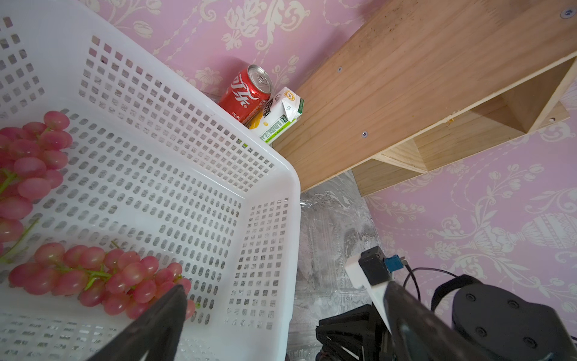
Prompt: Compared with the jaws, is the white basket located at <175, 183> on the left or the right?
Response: Left, no doubt.

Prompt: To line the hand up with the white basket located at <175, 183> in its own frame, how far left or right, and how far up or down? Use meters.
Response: It's 0.164 m to the left and 0.055 m down.

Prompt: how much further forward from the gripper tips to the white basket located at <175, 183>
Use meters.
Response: 0.202 m from the fingertips.

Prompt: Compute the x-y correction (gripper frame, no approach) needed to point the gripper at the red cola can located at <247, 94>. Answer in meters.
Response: The in-plane displacement from the gripper axis to the red cola can located at <247, 94> amounts to 0.065 m to the left and 0.050 m up.

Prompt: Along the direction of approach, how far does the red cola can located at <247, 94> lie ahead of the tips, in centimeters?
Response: It's 30.2 cm.

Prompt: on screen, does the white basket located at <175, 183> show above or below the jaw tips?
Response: The white basket located at <175, 183> appears above the jaw tips in the frame.

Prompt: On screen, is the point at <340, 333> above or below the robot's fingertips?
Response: The point at <340, 333> appears below the robot's fingertips in the image.

